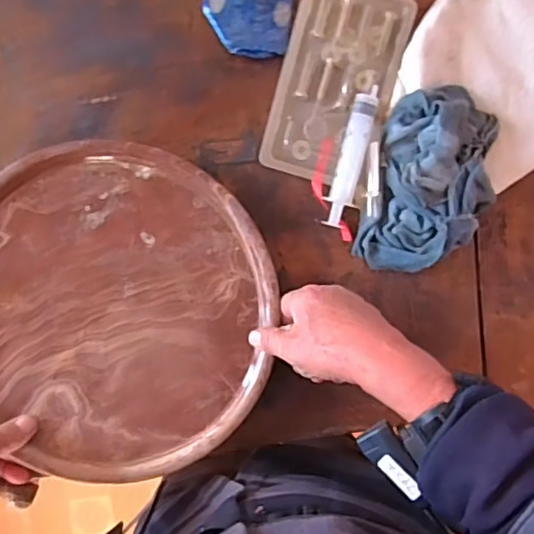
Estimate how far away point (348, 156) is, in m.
0.514
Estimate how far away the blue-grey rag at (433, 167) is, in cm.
52.8
